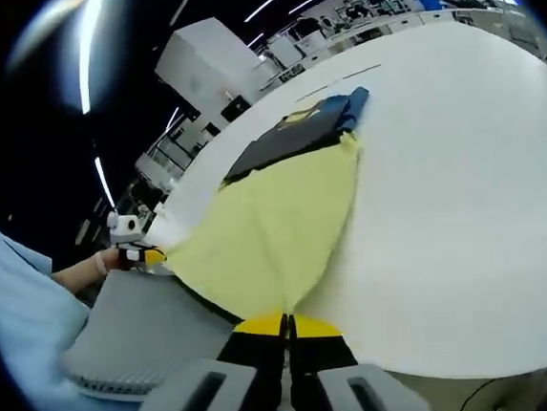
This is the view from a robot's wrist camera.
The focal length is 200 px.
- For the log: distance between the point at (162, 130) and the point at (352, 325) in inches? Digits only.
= 248.0
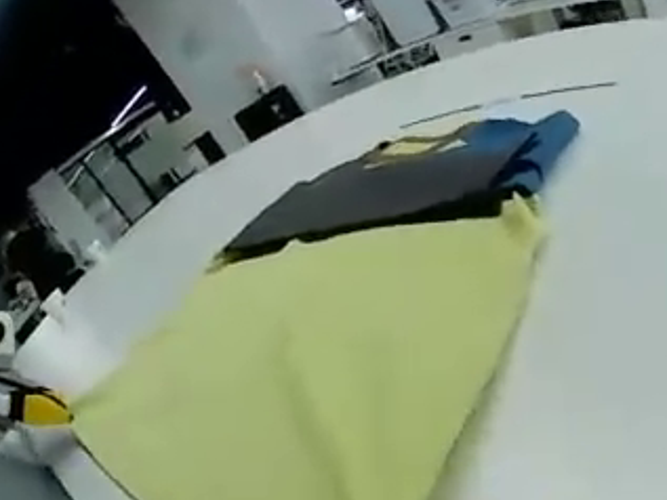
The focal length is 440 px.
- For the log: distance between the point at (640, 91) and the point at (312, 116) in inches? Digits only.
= 41.2
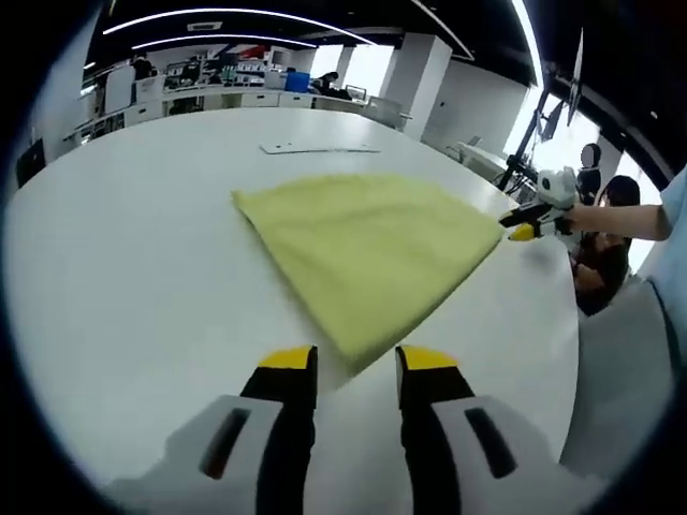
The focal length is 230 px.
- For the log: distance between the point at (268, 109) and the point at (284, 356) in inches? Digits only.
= 36.0
